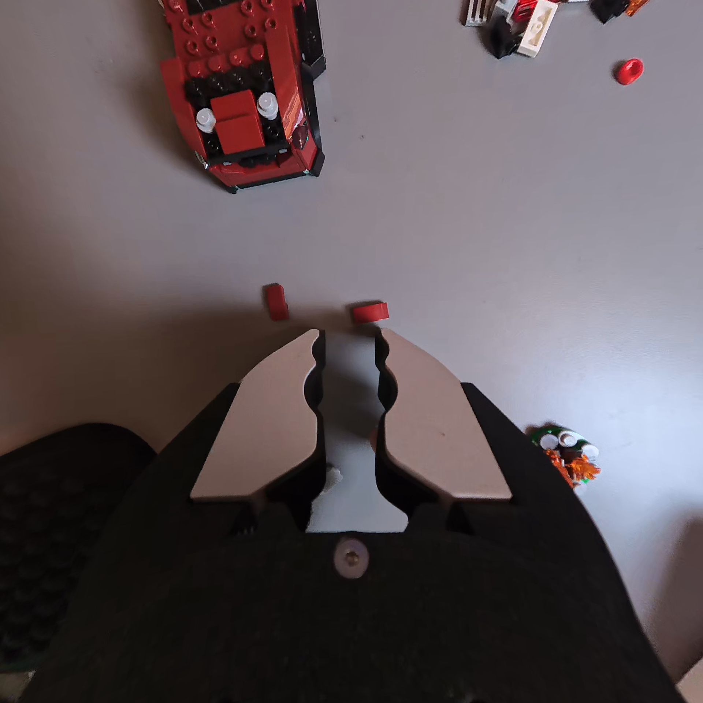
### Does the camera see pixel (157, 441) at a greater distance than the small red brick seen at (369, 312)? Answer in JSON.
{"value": true}

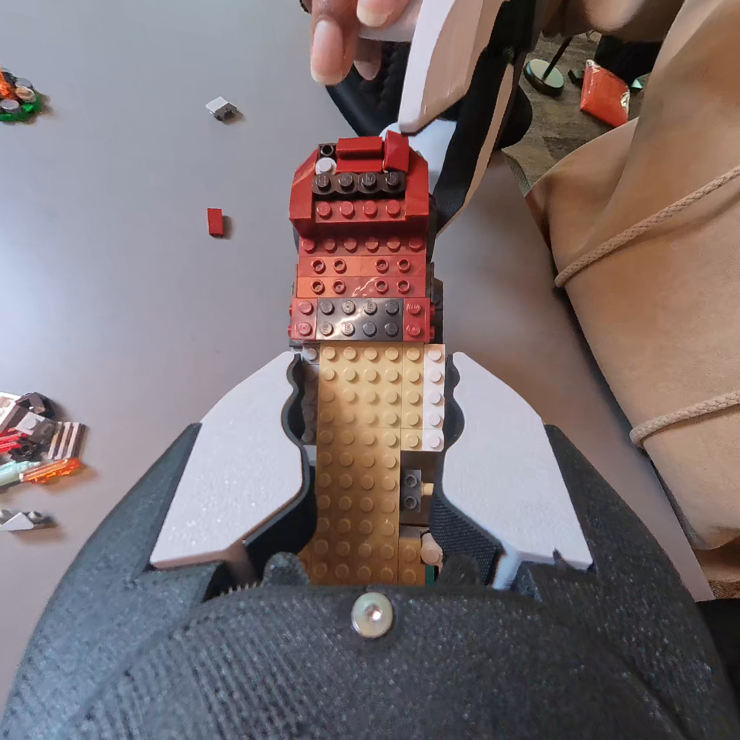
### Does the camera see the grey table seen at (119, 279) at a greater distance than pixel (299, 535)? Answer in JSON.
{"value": true}

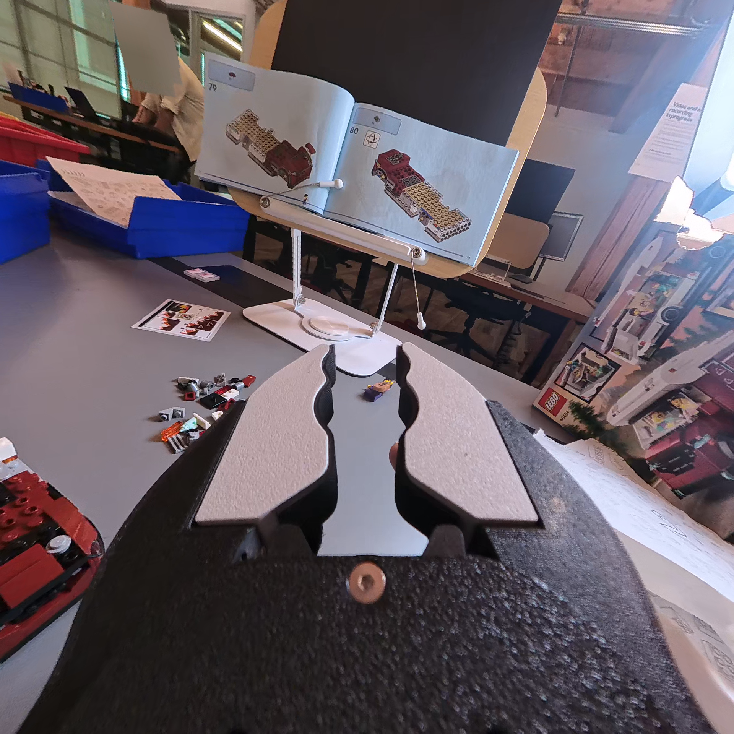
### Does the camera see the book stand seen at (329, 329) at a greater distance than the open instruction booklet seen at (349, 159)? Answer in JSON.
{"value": true}

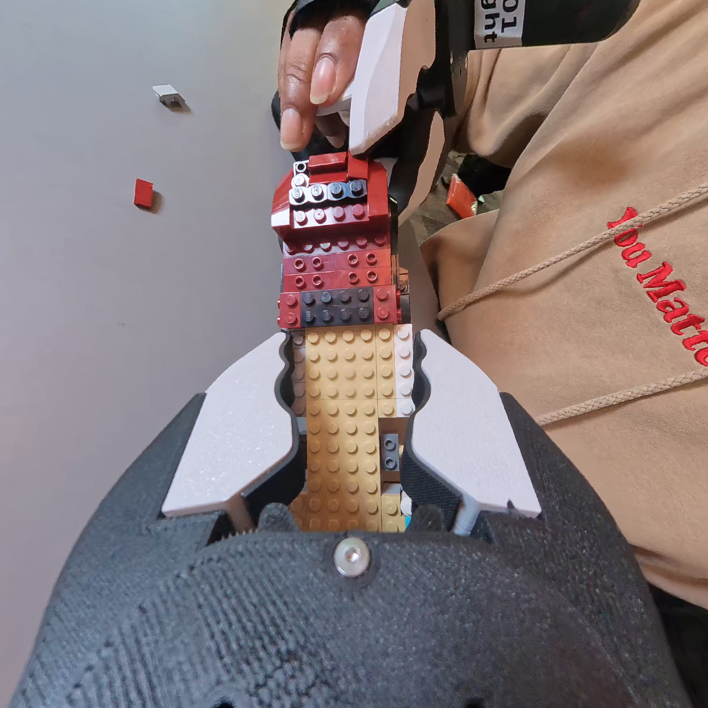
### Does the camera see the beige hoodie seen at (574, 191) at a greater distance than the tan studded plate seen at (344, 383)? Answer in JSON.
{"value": true}

